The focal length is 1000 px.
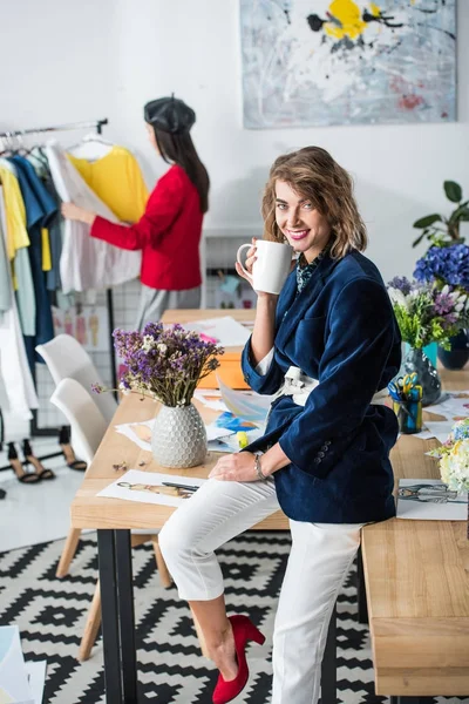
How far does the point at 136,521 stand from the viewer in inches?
83.7

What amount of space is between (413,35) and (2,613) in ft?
10.2

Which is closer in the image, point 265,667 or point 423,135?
point 265,667

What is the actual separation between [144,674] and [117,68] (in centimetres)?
295

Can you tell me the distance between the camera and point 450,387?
118 inches

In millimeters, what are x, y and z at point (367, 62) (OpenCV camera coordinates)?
(617, -1340, 4637)

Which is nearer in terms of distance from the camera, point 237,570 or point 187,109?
point 237,570

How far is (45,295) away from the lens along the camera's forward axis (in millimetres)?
4285

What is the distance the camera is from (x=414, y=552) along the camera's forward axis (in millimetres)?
1870

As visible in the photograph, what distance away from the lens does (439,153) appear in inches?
187

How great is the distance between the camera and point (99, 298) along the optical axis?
15.8 ft

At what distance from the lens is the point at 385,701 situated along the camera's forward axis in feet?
8.53

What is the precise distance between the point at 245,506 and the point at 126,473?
1.21 ft

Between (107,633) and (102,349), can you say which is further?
(102,349)

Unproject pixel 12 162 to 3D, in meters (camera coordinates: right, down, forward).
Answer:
(-0.92, -0.78, 4.14)

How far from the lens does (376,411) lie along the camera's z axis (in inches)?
79.0

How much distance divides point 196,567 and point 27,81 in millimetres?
3285

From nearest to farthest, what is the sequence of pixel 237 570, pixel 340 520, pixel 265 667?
pixel 340 520
pixel 265 667
pixel 237 570

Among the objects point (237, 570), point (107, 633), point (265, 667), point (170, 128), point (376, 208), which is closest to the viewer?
point (107, 633)

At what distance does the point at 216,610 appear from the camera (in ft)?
6.81

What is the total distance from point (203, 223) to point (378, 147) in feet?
2.98

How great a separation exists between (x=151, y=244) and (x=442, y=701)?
2334mm

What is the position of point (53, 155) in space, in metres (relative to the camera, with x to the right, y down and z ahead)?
(-0.76, -0.82, 4.18)
